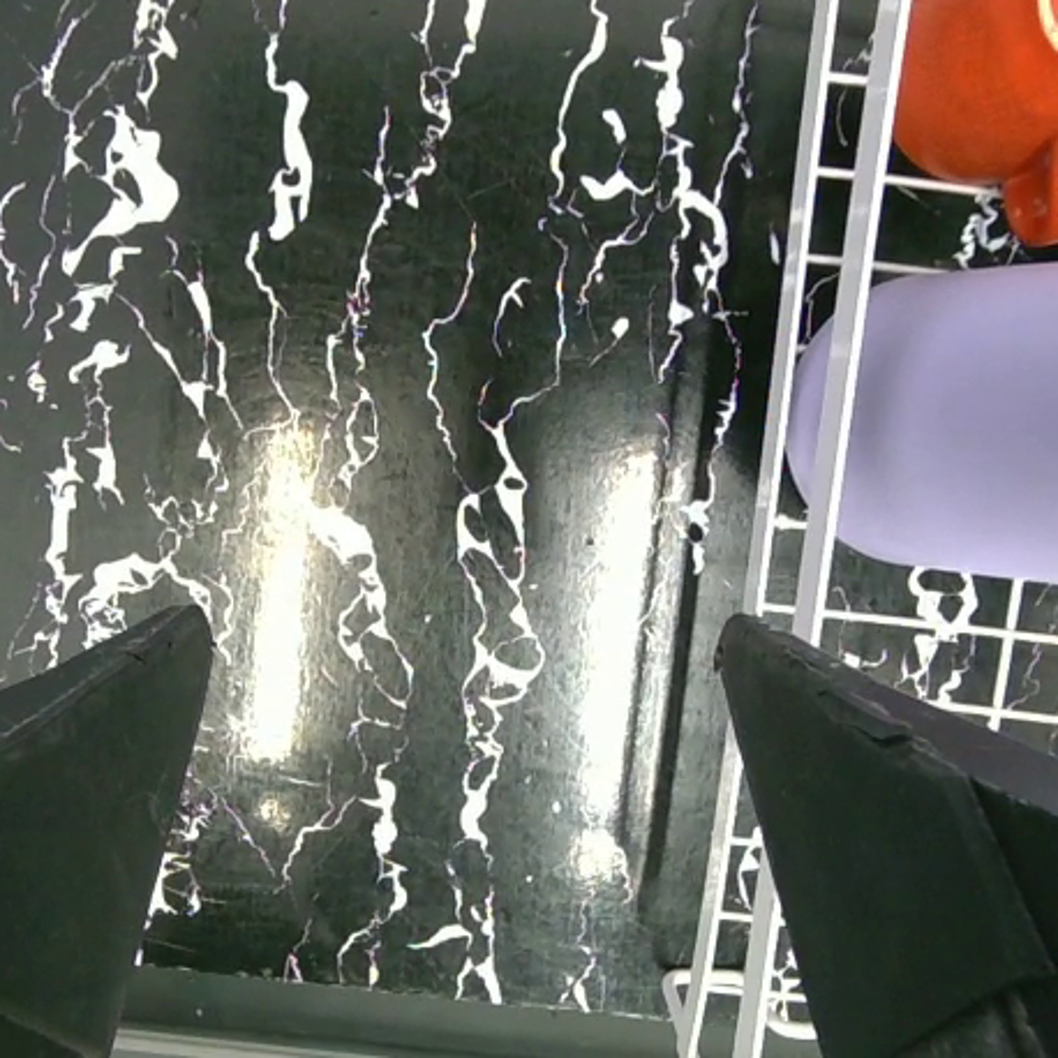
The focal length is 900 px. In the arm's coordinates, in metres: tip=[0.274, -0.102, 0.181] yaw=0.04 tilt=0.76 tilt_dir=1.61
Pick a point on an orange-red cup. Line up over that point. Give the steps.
Orange-red cup: at (1033, 42)
Spot straight below the gripper: (470, 515)
Gap right in the image ≈ 0.130 m
Gap up in the image ≈ 0.124 m
Image right, in the arm's axes = (cos(yaw), sin(yaw)) = (cos(0.04), sin(0.04)) = (0.999, 0.040)
Image up, in the arm's axes = (-sin(yaw), cos(yaw)) = (-0.040, 0.999)
Move = gap right * image right + gap up * image up = 0.130 * (0.999, 0.040) + 0.124 * (-0.040, 0.999) = (0.125, 0.129) m
Goal = tip + move = (0.274, -0.102) + (0.125, 0.129) = (0.399, 0.027) m
Distance to move = sqrt(0.125^2 + 0.129^2) = 0.180 m
Already lined up (within 0.02 m)? 0.180 >= 0.02, so no
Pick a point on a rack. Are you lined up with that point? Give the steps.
Rack: at (987, 664)
Spot straight below the gripper: (470, 515)
Gap right in the image ≈ 0.189 m
Gap up in the image ≈ -0.053 m
Image right, in the arm's axes = (cos(yaw), sin(yaw)) = (cos(0.04), sin(0.04)) = (0.999, 0.040)
Image up, in the arm's axes = (-sin(yaw), cos(yaw)) = (-0.040, 0.999)
Move = gap right * image right + gap up * image up = 0.189 * (0.999, 0.040) + (-0.053) * (-0.040, 0.999) = (0.191, -0.045) m
Goal = tip + move = (0.274, -0.102) + (0.191, -0.045) = (0.465, -0.147) m
Distance to move = sqrt(0.191^2 + (-0.045)^2) = 0.196 m
Lined up (within 0.02 m)? 0.196 >= 0.02, so no
